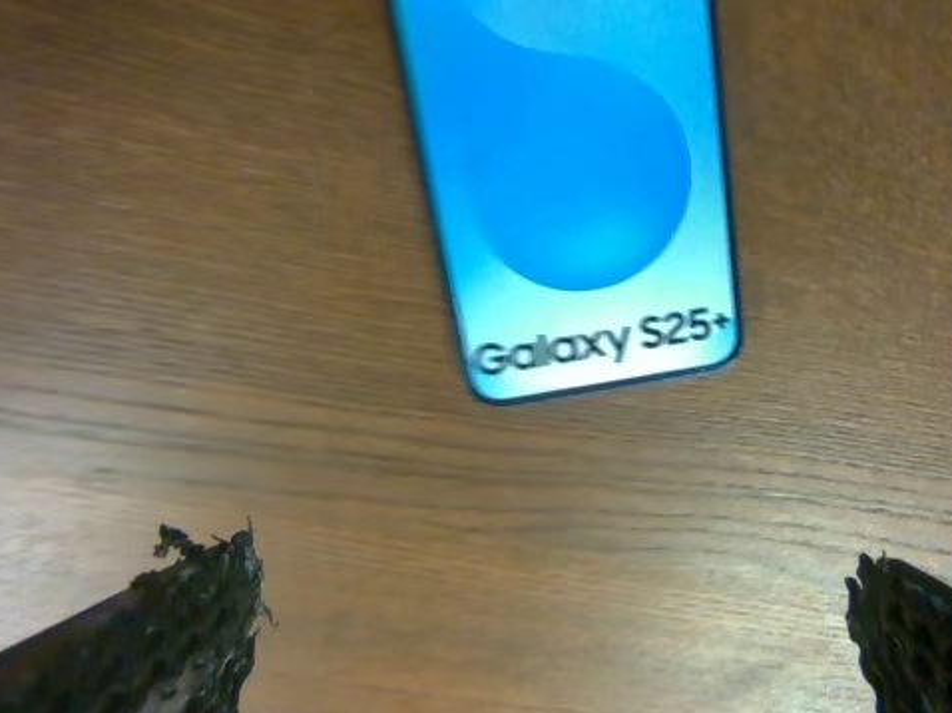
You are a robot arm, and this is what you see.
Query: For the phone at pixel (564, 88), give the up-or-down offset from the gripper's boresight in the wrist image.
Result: up by 6.2 cm
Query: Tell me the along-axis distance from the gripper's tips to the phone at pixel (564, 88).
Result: 9.9 cm
